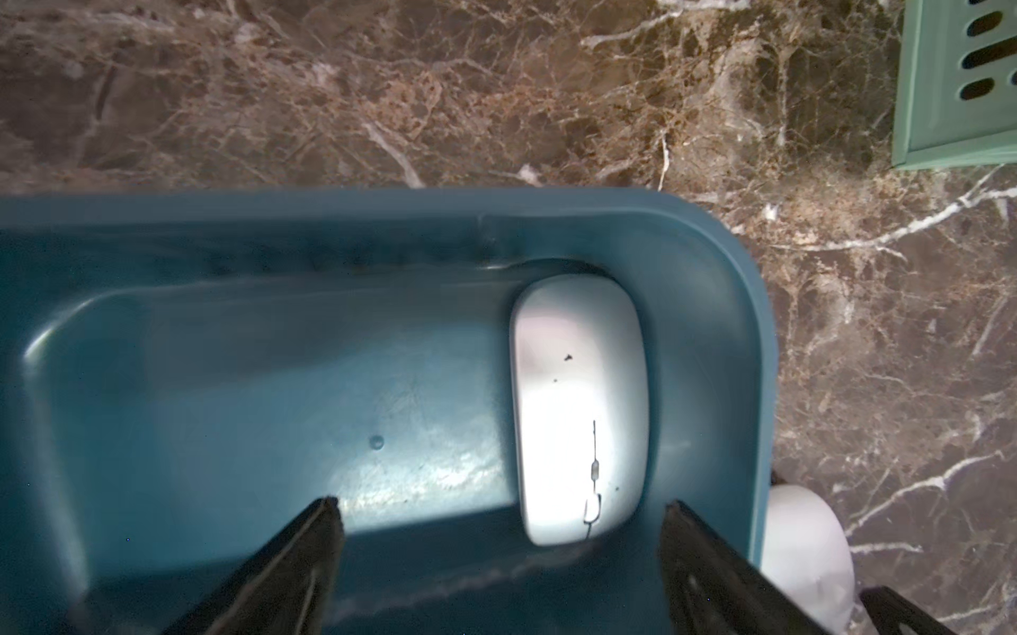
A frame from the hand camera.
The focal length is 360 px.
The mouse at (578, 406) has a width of 6 cm.
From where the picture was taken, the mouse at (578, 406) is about 14 cm away.
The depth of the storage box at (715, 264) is 10 cm.
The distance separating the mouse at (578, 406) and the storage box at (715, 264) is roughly 7 cm.
